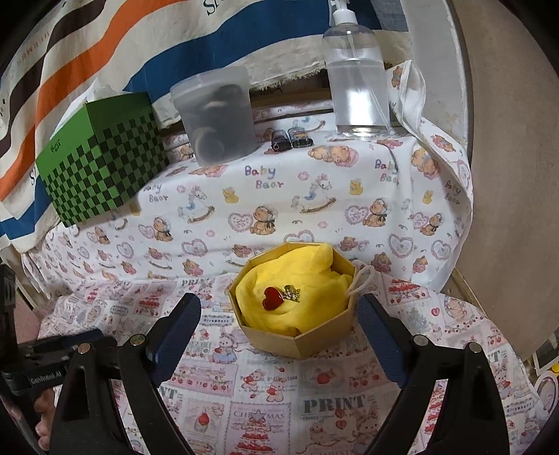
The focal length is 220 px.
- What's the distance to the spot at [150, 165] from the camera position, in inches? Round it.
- 10 inches.
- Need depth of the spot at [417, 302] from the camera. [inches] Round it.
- 8 inches.
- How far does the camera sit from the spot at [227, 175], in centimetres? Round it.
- 21 centimetres.
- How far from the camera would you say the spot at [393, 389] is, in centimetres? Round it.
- 13 centimetres.
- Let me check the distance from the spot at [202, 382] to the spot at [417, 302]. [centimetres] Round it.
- 24 centimetres.
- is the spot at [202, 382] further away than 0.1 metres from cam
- Yes.
